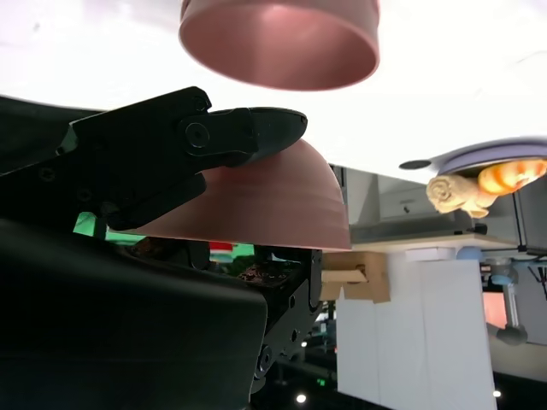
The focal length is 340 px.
**i need the depth for the surface at [49, 340]
A. 0.06 metres
B. 0.03 metres**
A

**i need the depth for the surface at [312, 396]
A. 4.56 metres
B. 6.82 metres
C. 10.19 metres
D. 15.23 metres**
A

**i need the depth for the surface at [98, 342]
A. 0.11 metres
B. 0.19 metres
C. 0.33 metres
D. 0.07 metres**
D

**i need the depth for the surface at [97, 78]
A. 0.79 metres
B. 0.37 metres**
B

**i need the depth for the surface at [414, 398]
A. 1.95 metres
B. 4.10 metres
C. 2.82 metres**
A

**i need the depth for the surface at [473, 314]
A. 3.04 metres
B. 0.59 metres
C. 1.02 metres
D. 1.76 metres**
D

**How far away does the surface at [498, 255] sit from the point where this was shot?
A. 3.67 metres
B. 0.87 metres
C. 1.78 metres
D. 0.42 metres**
C

**How far is the surface at [473, 314] from the surface at [414, 398]?
A. 1.25 metres
B. 0.62 metres**
B

